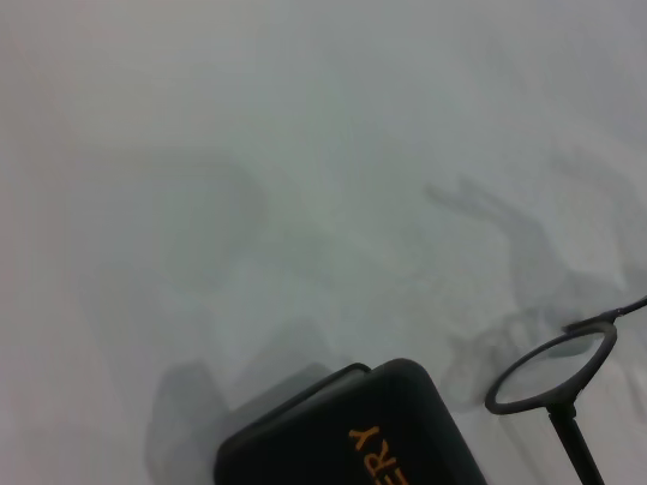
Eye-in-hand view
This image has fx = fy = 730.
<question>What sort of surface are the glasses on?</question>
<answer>The glasses are on a pale, whitish surface.</answer>
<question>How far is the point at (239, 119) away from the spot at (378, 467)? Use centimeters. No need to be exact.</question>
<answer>16 centimeters</answer>
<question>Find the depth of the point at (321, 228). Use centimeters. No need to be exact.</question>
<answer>30 centimeters</answer>
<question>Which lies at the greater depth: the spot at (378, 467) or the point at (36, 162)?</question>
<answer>the point at (36, 162)</answer>
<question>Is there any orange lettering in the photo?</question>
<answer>Yes, there is some orange lettering.</answer>
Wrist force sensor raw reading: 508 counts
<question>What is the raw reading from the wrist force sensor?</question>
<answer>The wrist force sensor reads 508 counts.</answer>
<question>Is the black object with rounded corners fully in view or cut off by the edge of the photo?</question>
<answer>It is cut off by the bottom edge of the photo.</answer>
